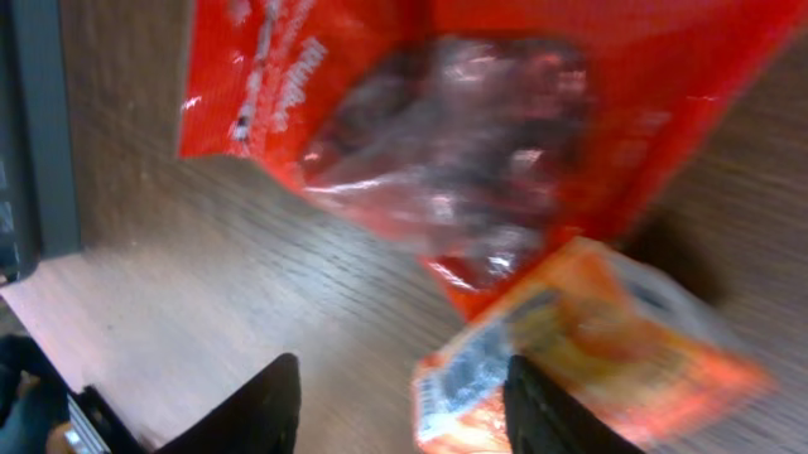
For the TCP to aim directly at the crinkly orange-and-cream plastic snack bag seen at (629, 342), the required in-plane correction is 4.9 cm to the right and 1.2 cm up.
